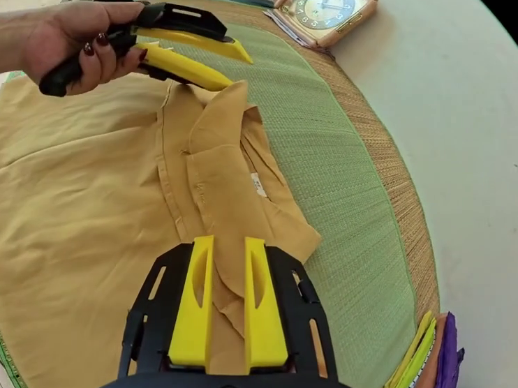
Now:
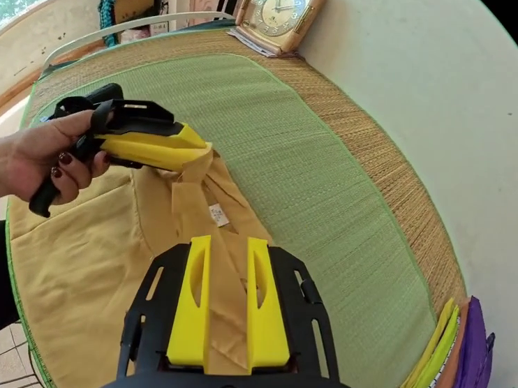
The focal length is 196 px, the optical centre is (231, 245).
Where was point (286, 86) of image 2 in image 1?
[319, 78]
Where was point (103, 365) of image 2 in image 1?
[95, 360]
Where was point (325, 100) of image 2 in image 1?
[351, 102]
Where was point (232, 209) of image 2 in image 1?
[269, 182]
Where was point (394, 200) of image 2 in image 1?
[399, 211]
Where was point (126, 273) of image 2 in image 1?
[136, 237]
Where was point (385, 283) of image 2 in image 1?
[386, 286]
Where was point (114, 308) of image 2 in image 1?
[115, 284]
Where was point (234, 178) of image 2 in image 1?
[272, 151]
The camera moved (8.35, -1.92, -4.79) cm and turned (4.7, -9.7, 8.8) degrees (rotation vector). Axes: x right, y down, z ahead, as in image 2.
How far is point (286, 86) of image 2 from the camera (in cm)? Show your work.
Match in image 1: (319, 78)
Lens distortion: too large to triangulate
Depth ≈ 43.9 cm
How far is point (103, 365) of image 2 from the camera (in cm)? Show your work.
Match in image 1: (95, 360)
Lens distortion: too large to triangulate
Depth ≈ 20.1 cm
